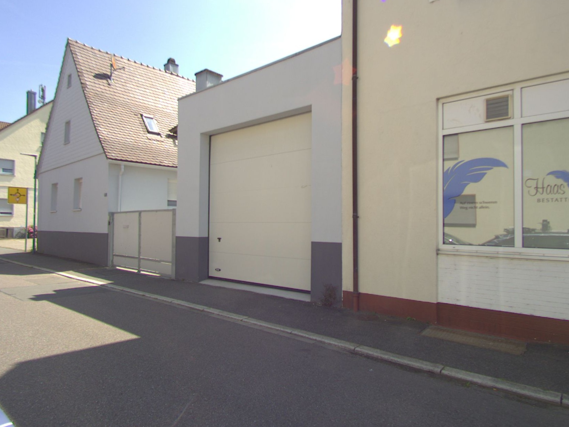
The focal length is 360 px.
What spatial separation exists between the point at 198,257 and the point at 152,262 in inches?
90.3

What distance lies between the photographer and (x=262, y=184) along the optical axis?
26.7 feet

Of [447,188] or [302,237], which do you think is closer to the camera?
[447,188]

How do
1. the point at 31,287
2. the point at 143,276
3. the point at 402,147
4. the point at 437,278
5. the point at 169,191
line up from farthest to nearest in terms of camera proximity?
1. the point at 169,191
2. the point at 143,276
3. the point at 31,287
4. the point at 402,147
5. the point at 437,278

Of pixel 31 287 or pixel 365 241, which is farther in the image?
pixel 31 287

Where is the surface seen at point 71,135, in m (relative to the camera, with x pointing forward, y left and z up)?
(14.91, 9.07, 3.22)

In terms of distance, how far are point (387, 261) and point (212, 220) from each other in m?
4.77

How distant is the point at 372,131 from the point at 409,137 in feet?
2.16

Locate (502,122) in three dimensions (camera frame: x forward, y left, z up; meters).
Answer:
(5.14, -2.97, 1.20)

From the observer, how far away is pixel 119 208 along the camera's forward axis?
41.7ft

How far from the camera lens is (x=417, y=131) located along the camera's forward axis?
18.8 feet

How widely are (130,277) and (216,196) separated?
13.4 ft

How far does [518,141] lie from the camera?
4982mm

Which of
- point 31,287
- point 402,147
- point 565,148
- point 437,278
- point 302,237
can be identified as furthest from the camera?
point 31,287

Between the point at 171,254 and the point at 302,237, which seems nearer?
the point at 302,237

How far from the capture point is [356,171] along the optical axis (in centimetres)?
632

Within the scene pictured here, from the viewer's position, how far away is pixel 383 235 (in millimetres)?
6047

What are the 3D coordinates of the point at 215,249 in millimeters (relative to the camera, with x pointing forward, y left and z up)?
(9034, 1743, -883)

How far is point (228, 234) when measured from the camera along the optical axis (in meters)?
8.74

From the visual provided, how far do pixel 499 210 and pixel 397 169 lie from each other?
152cm

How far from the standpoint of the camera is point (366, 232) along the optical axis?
246 inches

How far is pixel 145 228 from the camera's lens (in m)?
10.8

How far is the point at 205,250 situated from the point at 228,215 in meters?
1.12
